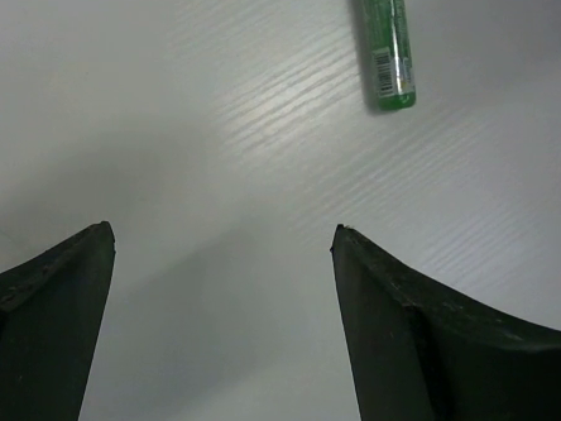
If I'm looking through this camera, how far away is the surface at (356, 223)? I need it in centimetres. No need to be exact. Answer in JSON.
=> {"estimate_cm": 25}
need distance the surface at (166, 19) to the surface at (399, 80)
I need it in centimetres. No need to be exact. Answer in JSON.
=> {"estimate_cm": 11}
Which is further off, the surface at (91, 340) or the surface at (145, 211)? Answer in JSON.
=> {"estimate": "surface at (145, 211)"}
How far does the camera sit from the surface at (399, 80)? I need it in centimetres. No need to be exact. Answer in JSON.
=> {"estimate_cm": 22}
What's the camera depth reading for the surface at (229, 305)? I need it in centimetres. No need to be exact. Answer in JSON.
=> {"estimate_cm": 24}
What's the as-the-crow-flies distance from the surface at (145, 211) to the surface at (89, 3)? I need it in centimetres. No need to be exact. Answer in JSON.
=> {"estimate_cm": 10}
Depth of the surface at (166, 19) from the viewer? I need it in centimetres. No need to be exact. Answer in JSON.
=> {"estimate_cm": 22}
